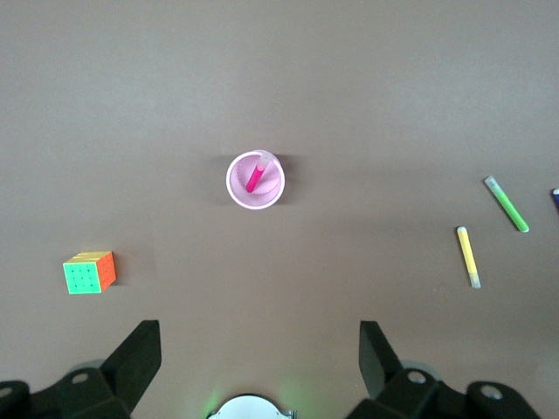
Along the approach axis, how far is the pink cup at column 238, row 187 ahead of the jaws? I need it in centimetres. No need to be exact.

Approximately 42 centimetres

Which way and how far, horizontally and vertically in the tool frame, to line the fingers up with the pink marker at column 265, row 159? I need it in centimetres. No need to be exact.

Left: 2 centimetres / up: 11 centimetres

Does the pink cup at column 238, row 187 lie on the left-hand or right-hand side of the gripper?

Left

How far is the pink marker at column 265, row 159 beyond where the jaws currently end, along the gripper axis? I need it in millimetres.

Approximately 359 millimetres

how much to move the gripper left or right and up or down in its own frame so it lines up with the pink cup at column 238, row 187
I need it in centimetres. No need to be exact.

Left: 7 centimetres / up: 7 centimetres

